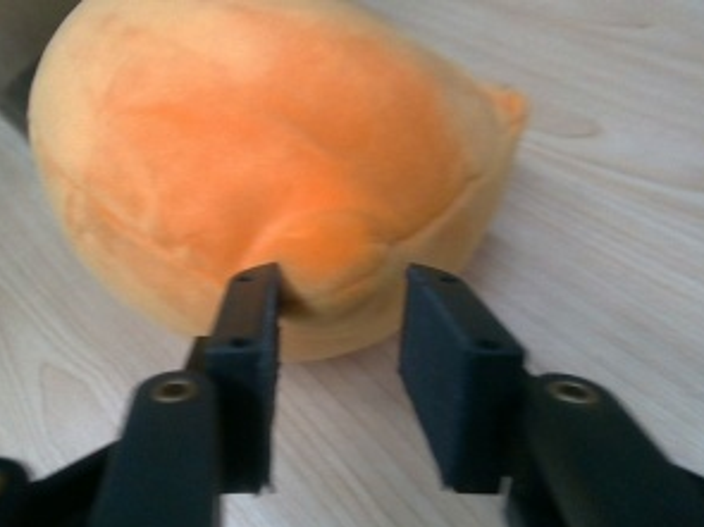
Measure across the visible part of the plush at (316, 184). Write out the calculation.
True size ≈ 14.1 cm
Edge pixels: (31, 92), (480, 237)
Apparent size = √((480 − 31)² + (237 − 92)²) = 472 px
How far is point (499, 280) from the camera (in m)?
0.184
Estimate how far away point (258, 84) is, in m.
0.130
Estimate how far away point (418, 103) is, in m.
0.122
